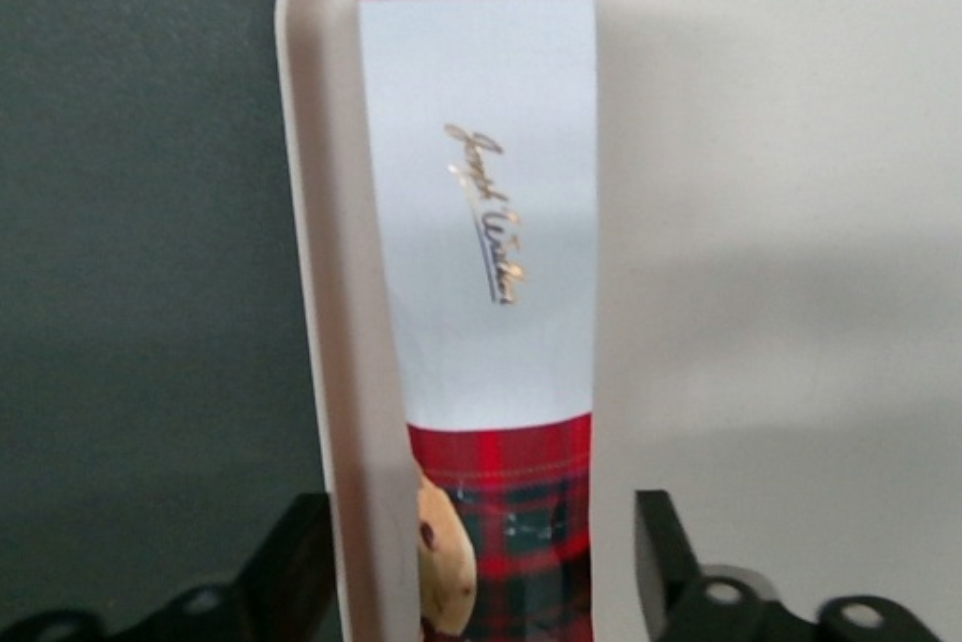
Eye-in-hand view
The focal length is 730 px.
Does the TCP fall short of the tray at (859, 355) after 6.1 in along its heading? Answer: no
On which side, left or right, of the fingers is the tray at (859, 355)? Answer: Hmm, right.
